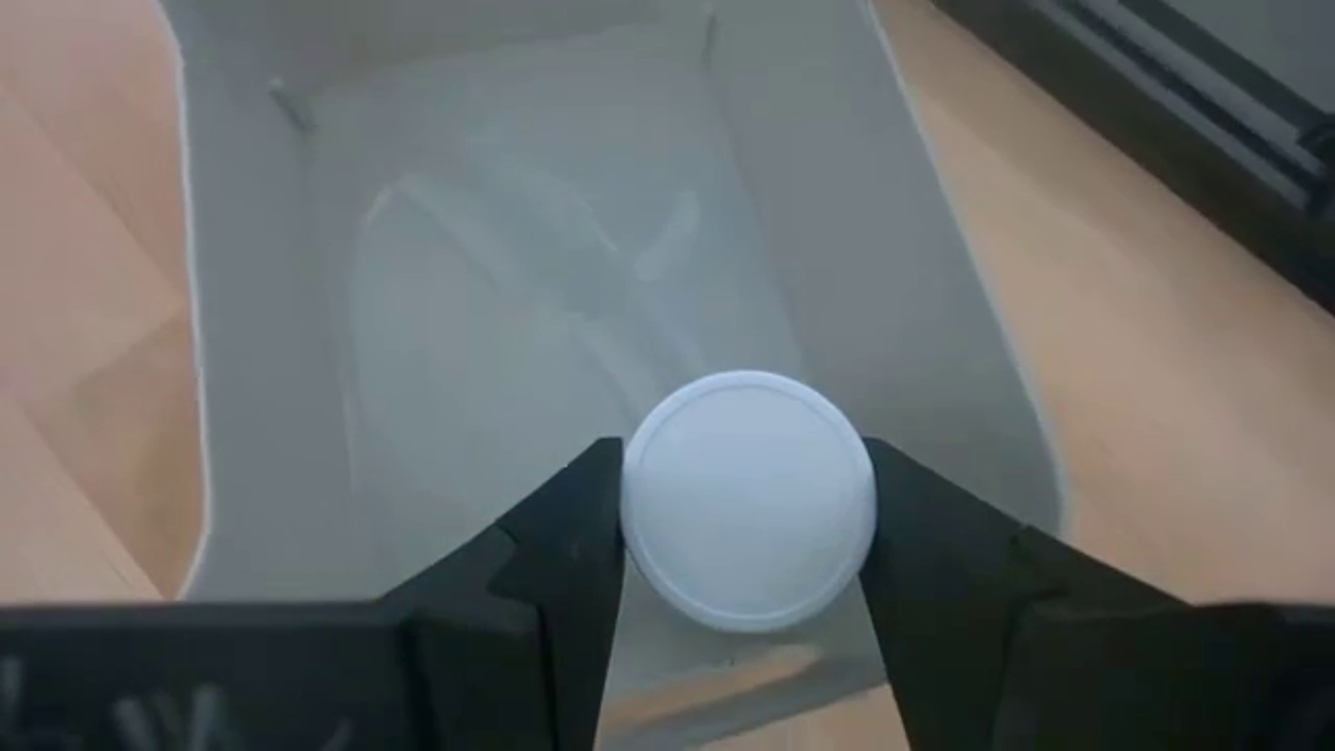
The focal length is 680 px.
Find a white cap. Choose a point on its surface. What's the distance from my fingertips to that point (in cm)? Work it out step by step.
Where the fingertips would meet: at (730, 490), depth ≈ 10.9 cm
White cap: at (747, 489), depth ≈ 9.3 cm
Forward = object depth - fingertip depth = 9.3 - 10.9 = -1.6 cm
Right of the fingertips ≈ 0.1 cm
Down from the fingertips ≈ -0.3 cm
Total distance = √(forward² + right² + down²) = √((-1.6)² + 0.1² + (-0.3)²) = 1.6 cm
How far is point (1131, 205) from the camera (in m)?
0.216
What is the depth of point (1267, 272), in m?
0.209
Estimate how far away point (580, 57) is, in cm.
21.5
